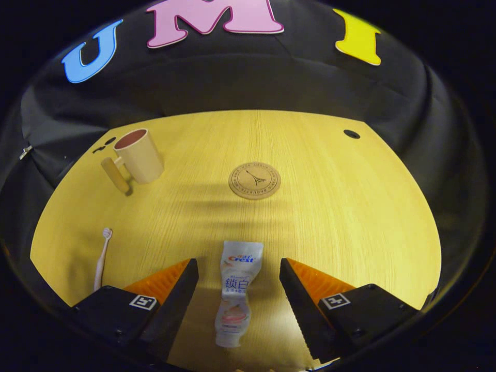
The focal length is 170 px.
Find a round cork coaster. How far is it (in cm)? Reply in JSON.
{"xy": [254, 180], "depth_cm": 29.2}
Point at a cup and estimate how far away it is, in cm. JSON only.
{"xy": [139, 156], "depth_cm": 25.2}
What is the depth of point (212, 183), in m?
0.293
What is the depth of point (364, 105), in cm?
38.2
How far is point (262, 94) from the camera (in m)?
0.435
